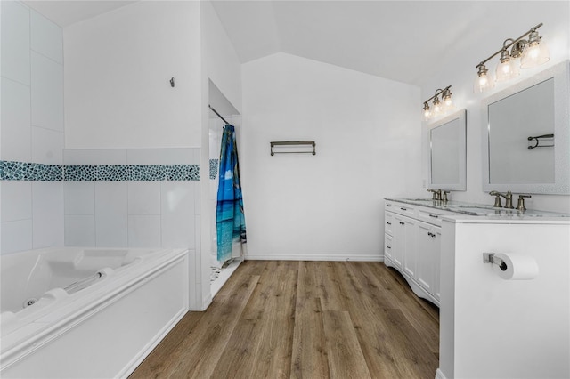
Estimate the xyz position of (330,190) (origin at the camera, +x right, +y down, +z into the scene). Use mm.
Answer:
(599, 17, 3422)

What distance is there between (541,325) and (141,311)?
6.63 feet

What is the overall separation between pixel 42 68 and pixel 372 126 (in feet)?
10.7

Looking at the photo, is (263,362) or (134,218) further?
(134,218)

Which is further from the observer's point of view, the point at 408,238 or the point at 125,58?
the point at 408,238

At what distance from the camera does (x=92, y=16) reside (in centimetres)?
207

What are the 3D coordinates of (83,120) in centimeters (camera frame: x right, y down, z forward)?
(-163, -56, 211)

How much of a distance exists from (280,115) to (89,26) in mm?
2054

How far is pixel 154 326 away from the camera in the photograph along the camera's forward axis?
63.6 inches

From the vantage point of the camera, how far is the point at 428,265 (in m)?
2.10

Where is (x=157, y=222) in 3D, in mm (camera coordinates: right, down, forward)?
(-1008, 263, 2066)

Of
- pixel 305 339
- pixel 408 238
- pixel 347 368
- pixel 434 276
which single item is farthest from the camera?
pixel 408 238

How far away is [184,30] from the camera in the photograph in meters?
2.04

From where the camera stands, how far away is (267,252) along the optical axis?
3.47 m

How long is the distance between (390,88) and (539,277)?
2776 mm

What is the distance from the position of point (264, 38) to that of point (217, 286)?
2.77 meters

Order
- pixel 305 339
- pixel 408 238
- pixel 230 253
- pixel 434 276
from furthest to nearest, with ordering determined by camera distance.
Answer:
pixel 230 253 → pixel 408 238 → pixel 434 276 → pixel 305 339

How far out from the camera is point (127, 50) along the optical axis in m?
2.07

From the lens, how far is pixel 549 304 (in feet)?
3.91

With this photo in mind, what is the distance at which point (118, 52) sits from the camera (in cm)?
208

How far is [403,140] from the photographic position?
3361 mm

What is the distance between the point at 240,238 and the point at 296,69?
7.57 feet
